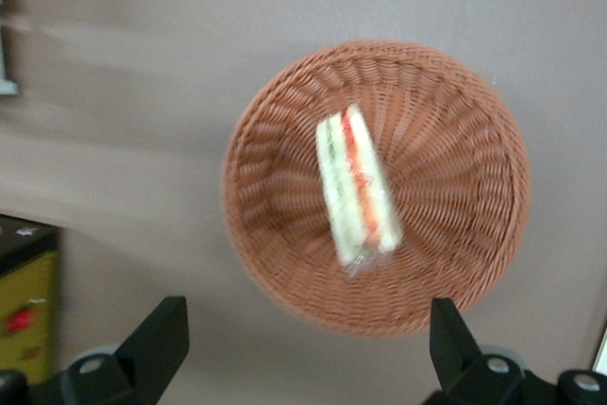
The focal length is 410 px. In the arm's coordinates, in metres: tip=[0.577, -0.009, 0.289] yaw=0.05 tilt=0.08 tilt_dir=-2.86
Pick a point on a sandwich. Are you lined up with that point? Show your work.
Sandwich: at (355, 187)
Going straight down, the gripper lands at: (344, 193)
Gap right in the image ≈ 0.009 m
Gap up in the image ≈ 0.005 m
Image right, in the arm's axes = (cos(yaw), sin(yaw)) = (cos(0.05), sin(0.05)) = (0.999, 0.050)
Image up, in the arm's axes = (-sin(yaw), cos(yaw)) = (-0.050, 0.999)
Move = gap right * image right + gap up * image up = 0.009 * (0.999, 0.050) + 0.005 * (-0.050, 0.999) = (0.009, 0.005) m
Target = tip + move = (0.577, -0.009) + (0.009, 0.005) = (0.586, -0.004) m
Length of the move = sqrt(0.009^2 + 0.005^2) = 0.010 m
Lined up (within 0.02 m)? 0.010 < 0.02, so yes
